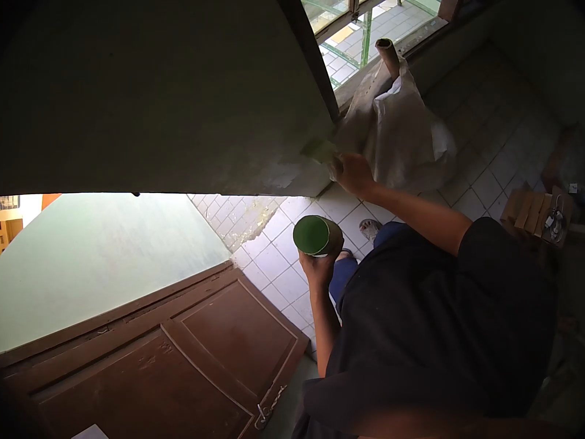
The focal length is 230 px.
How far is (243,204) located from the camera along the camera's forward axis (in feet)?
5.99

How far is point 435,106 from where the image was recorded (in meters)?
1.13

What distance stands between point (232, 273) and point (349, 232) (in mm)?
883

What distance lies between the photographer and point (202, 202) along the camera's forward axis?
6.506 ft

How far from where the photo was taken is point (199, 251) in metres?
1.62

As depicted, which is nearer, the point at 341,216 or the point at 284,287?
the point at 341,216

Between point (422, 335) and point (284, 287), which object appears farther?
point (284, 287)

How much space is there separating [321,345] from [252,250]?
1242 millimetres

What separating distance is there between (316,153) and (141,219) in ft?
4.55

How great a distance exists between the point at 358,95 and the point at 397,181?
47.5cm

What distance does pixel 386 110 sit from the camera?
0.59m

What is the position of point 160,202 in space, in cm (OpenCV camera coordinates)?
(-108.2, -14.1, 161.4)

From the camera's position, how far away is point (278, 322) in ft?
4.84

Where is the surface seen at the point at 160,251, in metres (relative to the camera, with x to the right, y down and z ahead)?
(-0.872, 0.208, 1.286)

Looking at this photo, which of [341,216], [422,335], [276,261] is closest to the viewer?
[422,335]

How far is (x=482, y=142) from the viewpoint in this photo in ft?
3.32

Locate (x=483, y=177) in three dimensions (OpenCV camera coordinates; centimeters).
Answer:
(123.1, -27.7, 104.5)

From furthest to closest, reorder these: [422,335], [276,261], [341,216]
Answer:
[276,261]
[341,216]
[422,335]

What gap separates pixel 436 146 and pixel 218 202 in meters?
1.71

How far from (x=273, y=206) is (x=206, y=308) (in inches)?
35.53

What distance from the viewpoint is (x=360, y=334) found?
30.3 centimetres

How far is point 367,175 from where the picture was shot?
1.549ft
